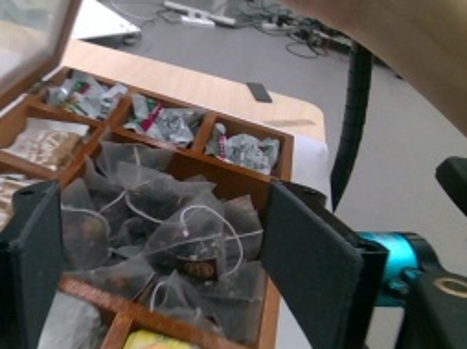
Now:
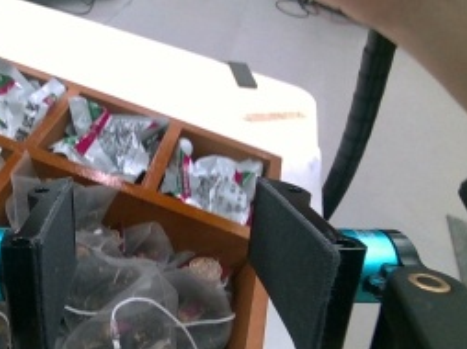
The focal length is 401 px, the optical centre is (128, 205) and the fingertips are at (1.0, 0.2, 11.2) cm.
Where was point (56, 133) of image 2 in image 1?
[123, 119]
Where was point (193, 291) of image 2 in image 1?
[234, 215]
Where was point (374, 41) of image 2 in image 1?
[353, 61]
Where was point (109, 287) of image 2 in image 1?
[176, 203]
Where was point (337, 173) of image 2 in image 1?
[339, 167]
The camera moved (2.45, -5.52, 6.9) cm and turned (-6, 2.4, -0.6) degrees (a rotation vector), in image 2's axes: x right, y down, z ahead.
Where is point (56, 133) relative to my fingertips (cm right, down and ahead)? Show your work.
Match in image 1: (123, 119)
Lens distortion: small
Corrected for the turn = (123, 119) rotated by (6, -2.4, 0.6) degrees = (107, 74)
Parallax in y = 74 - 133 = -59 px
Pixels from centre = 74 - 205 = -131 px
Depth = (focal length × move down - pixels from centre × move ahead) / parallax = (401 × (-5.52) - (-131) × 6.9) / (-59) = (-2213.52 - (-903.9)) / (-59) = -1309.62 / (-59) = 22.2 cm
Right of the camera = (x - centre x) × depth / focal length = (56 - 128) × 22.2 / 401 = -4.0 cm
Down from the camera = (y - centre y) × depth / focal length = (133 - 205) × 22.2 / 401 = -4.0 cm
Offset = (right, down, depth) - fingertips = (-4.0, -4.0, 22.2) - (1.0, 0.2, 11.2) = (-5.0, -4.2, 11.0) cm
Between the fingers? no
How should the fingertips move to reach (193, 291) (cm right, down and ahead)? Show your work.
Match in image 1: (234, 215)
Lens distortion: small
Corrected for the turn = (234, 215) rotated by (6, -2.4, 0.6) degrees = (217, 174)
Parallax in y = 174 - 291 = -117 px
Pixels from centre = 174 - 205 = -31 px
Depth = (focal length × move down - pixels from centre × move ahead) / parallax = (401 × (-5.52) - (-31) × 6.9) / (-117) = (-2213.52 - (-213.9)) / (-117) = -1999.62 / (-117) = 17.1 cm
Right of the camera = (x - centre x) × depth / focal length = (193 - 128) × 17.1 / 401 = 2.8 cm
Down from the camera = (y - centre y) × depth / focal length = (291 - 205) × 17.1 / 401 = 3.7 cm
Offset = (right, down, depth) - fingertips = (2.8, 3.7, 17.1) - (1.0, 0.2, 11.2) = (1.8, 3.5, 5.9) cm
Between the fingers? no
